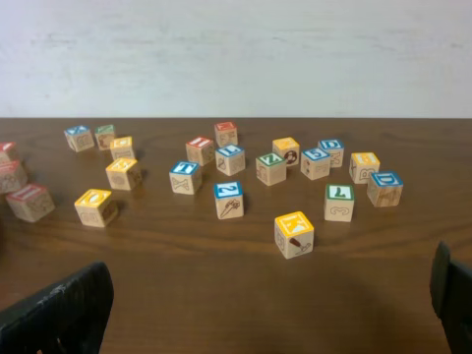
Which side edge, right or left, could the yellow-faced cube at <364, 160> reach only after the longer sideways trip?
left
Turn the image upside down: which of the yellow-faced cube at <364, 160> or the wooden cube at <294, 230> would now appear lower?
the yellow-faced cube
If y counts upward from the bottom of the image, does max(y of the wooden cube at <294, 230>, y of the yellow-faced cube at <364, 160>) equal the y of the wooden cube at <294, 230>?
no
